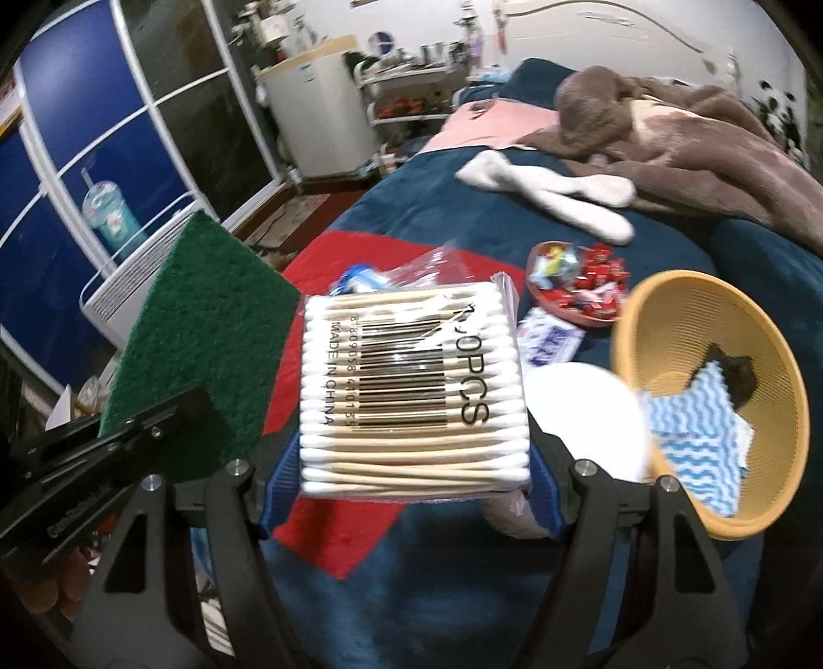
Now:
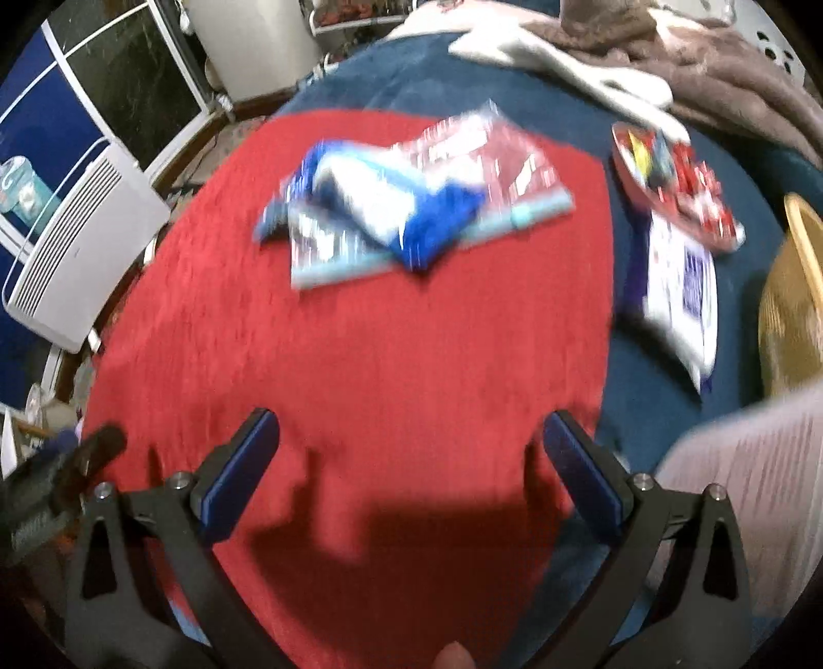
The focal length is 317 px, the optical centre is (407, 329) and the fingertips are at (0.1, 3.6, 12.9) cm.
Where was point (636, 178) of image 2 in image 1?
[536, 283]
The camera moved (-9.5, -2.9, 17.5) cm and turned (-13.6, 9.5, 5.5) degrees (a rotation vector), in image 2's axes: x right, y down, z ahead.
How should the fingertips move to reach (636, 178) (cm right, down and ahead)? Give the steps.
Same point in image 1: (536, 283)
Lens distortion: too large to triangulate
Depth by eye ≈ 19.1 cm
Right of the camera ≈ 19.2 cm
Down from the camera ≈ -12.6 cm
Offset = (right, down, depth) - fingertips = (19.2, -12.6, 19.1) - (0.1, 3.6, 12.9) = (19.1, -16.2, 6.2) cm
Between the fingers? no
